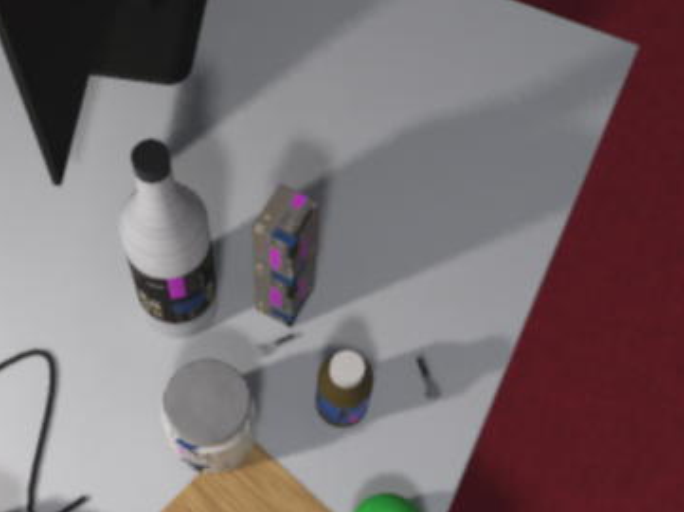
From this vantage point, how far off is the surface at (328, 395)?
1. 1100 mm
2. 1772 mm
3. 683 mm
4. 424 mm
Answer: 1
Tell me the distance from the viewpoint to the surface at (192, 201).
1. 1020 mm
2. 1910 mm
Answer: 1
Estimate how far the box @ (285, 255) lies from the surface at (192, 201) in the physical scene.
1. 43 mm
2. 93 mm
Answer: 2
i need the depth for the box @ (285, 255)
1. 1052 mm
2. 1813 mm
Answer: 1
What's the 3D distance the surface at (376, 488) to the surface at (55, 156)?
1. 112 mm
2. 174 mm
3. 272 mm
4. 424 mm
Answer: 4
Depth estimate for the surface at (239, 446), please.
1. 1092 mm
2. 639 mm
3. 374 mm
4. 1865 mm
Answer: 1
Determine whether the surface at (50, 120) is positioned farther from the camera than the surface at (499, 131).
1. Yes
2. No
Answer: 2
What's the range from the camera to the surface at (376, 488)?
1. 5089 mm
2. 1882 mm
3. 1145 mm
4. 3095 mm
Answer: 3
